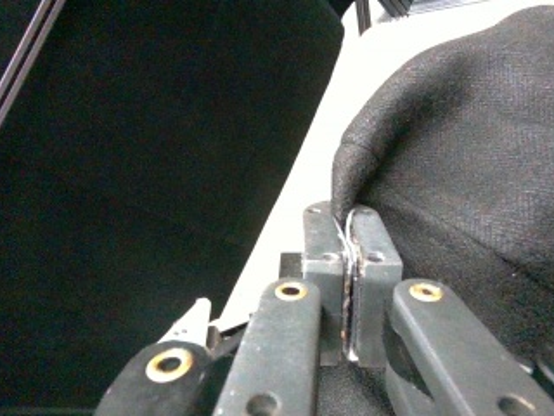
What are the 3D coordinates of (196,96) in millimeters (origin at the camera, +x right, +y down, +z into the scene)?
(-244, -342, 1169)

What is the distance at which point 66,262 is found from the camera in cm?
111.9

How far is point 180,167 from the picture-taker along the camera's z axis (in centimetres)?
120.9

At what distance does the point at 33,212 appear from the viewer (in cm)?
103.7

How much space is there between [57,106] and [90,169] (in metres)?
0.177

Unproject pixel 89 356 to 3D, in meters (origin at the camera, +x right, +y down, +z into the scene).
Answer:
(-0.597, 0.473, 1.235)

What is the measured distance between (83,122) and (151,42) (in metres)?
0.285

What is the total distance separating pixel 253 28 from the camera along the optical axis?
1202mm

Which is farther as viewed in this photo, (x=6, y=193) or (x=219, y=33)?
(x=219, y=33)

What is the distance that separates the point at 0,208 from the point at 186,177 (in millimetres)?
480

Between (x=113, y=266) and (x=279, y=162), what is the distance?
657 mm

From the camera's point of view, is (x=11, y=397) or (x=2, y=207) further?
(x=11, y=397)

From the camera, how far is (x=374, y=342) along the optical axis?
3.32 inches

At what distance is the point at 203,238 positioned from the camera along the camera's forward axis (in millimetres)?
1327

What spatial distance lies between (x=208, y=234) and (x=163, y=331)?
0.380 m

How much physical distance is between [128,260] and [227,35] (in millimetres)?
764

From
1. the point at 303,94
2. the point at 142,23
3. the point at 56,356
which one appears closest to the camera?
the point at 142,23

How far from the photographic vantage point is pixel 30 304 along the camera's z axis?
110.2 centimetres

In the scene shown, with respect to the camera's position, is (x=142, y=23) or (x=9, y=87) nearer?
(x=9, y=87)

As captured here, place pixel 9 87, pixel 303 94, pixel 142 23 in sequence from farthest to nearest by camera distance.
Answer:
1. pixel 303 94
2. pixel 142 23
3. pixel 9 87

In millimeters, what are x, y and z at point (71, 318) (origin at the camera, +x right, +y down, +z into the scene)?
(-618, 333, 1174)

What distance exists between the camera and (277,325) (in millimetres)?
65

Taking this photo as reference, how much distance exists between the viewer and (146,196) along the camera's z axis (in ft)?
3.876
